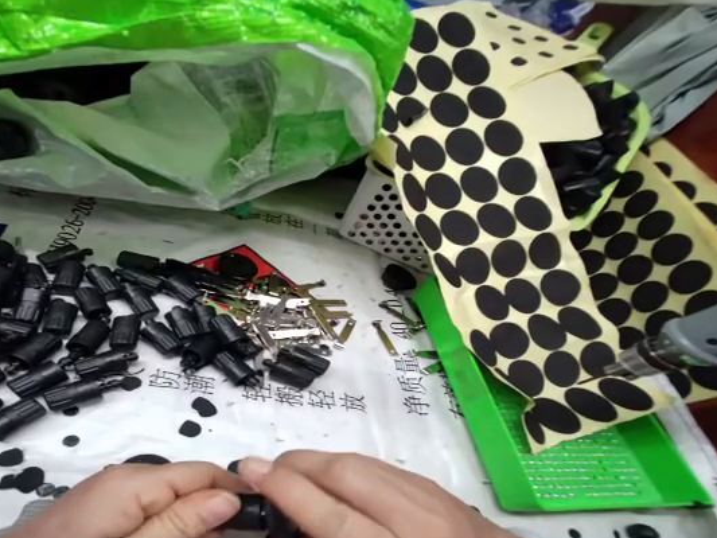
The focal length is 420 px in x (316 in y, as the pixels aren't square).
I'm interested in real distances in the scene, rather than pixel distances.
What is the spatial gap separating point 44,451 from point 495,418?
285 mm

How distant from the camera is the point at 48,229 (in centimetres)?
30.7

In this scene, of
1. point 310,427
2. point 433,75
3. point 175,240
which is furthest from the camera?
point 433,75

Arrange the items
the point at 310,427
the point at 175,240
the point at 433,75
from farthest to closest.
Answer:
the point at 433,75 → the point at 175,240 → the point at 310,427

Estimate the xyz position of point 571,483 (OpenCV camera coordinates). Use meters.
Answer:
(0.150, 0.203, 0.306)

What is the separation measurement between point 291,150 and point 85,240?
7.34 inches

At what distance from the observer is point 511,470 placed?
0.27m

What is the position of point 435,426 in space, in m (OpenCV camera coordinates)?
(0.056, 0.152, 0.304)

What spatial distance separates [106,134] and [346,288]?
0.816 ft

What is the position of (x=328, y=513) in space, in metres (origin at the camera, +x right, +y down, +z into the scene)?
(-0.009, 0.114, 0.130)

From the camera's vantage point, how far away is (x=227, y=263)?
0.35 metres

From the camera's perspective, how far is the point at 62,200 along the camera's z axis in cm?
33.8

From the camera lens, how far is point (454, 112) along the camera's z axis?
413 mm

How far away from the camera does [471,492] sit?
271 mm

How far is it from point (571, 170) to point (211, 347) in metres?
0.37

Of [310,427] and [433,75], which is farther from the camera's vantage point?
[433,75]

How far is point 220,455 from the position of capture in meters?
0.21

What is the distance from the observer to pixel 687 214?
442 mm

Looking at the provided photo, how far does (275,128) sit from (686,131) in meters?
0.41

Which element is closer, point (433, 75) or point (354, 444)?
point (354, 444)

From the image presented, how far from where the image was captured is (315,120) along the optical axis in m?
0.28

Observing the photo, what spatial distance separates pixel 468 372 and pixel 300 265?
187mm
